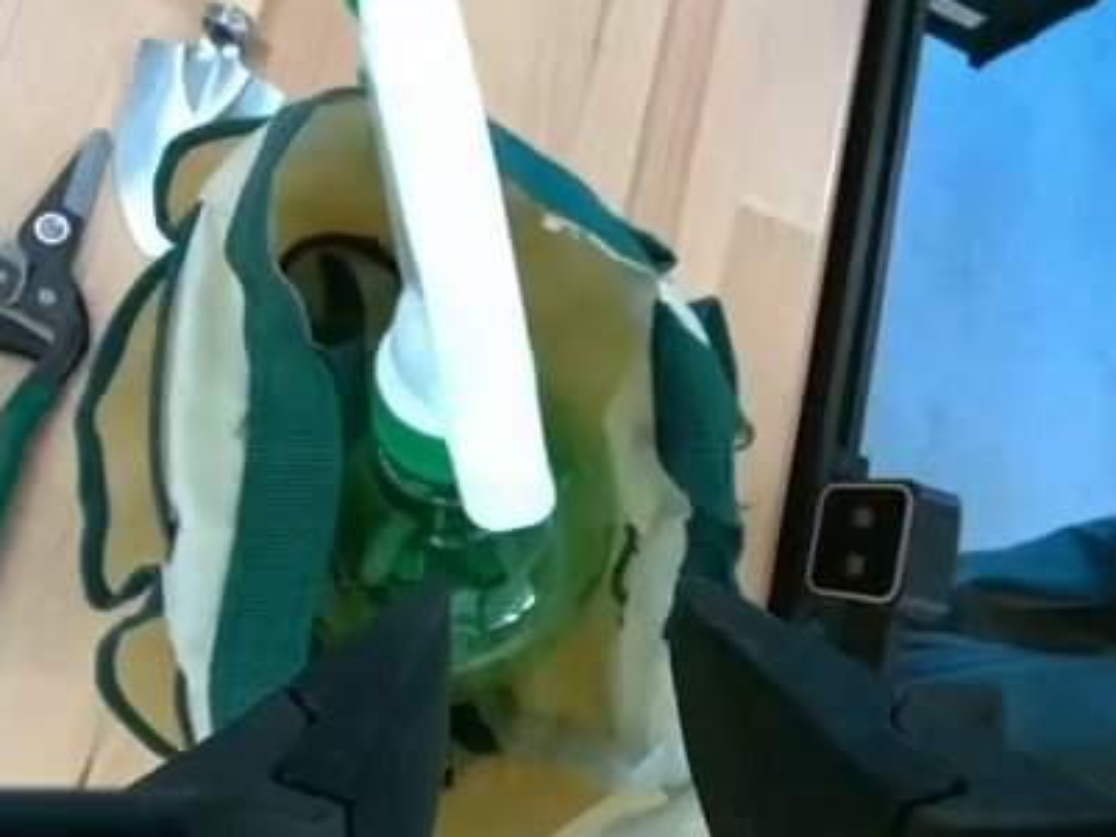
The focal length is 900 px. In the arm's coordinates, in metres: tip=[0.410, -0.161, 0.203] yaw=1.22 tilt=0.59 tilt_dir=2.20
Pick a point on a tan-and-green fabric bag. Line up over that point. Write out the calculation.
Tan-and-green fabric bag: pixel (224, 479)
Going straight down, the gripper lands at: (294, 596)
Error right in the image ~ -0.034 m
Error up in the image ~ 0.023 m
Image right, in the arm's axes = (cos(yaw), sin(yaw)) = (cos(1.22), sin(1.22)) = (0.344, 0.939)
Image up, in the arm's axes = (-sin(yaw), cos(yaw)) = (-0.939, 0.344)
Move = error right * image right + error up * image up = -0.034 * (0.344, 0.939) + 0.023 * (-0.939, 0.344) = (-0.033, -0.024) m
New position = tip + move = (0.410, -0.161) + (-0.033, -0.024) = (0.377, -0.185) m
Distance to move = sqrt((-0.033)**2 + (-0.024)**2) = 0.041 m
Already lined up (within 0.02 m)? 0.041 >= 0.02, so no
